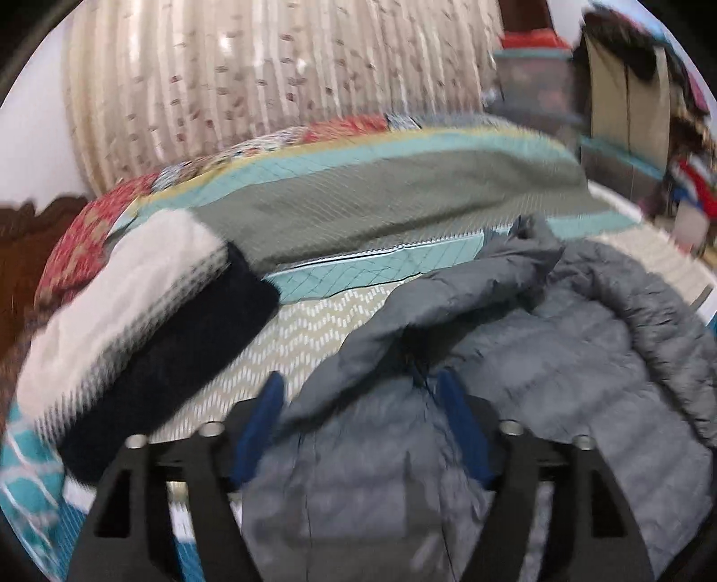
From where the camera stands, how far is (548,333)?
265mm

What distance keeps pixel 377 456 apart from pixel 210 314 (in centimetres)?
25.8

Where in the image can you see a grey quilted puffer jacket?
(560, 357)

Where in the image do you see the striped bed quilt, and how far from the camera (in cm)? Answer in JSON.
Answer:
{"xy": [403, 210], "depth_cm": 51.2}

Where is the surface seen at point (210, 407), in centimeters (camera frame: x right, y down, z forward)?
(-18.5, 12.9, 28.9)

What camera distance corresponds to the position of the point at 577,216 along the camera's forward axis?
0.525m

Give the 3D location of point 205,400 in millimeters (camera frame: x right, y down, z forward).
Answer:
(-195, 122, 293)

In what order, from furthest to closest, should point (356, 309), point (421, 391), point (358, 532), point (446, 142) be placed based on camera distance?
point (446, 142) > point (356, 309) > point (421, 391) > point (358, 532)

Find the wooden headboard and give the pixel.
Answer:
(27, 241)

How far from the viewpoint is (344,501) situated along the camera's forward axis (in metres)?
0.191

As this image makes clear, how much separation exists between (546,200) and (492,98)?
0.968m

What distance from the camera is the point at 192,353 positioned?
294mm

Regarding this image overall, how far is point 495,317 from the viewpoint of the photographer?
291 millimetres

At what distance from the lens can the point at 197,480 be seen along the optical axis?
0.050 meters

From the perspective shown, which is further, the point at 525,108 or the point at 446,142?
the point at 525,108

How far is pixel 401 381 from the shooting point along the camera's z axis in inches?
10.48

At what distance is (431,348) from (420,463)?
4.69 inches

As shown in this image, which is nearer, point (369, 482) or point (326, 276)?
point (369, 482)

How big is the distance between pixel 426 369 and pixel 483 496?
14.1cm

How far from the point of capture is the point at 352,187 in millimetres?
523
